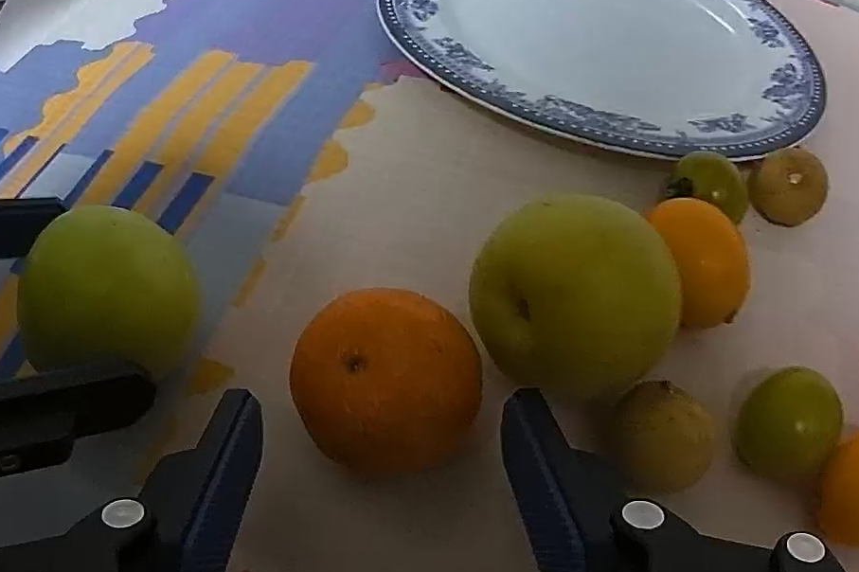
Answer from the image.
To increase the gap between the large orange near (x=384, y=378) and the pale small fruit near (x=662, y=436) by moving only the large orange near (x=384, y=378), do I sweep it right or left in the image? left
The pale small fruit near (x=662, y=436) sits toward which compass direction, west or east, if this photo was taken with the camera level and looking south? west
Pulling the small orange fruit near (x=705, y=260) to centre it in the picture: is the trailing edge its right or left side? right
Which direction, right or left, would a camera pan that heads away from the plate near (x=790, y=85)? left
Assuming grippers parked at each side edge of the image and the closer one picks things up, will the right gripper pick up the plate near (x=790, y=85)? yes
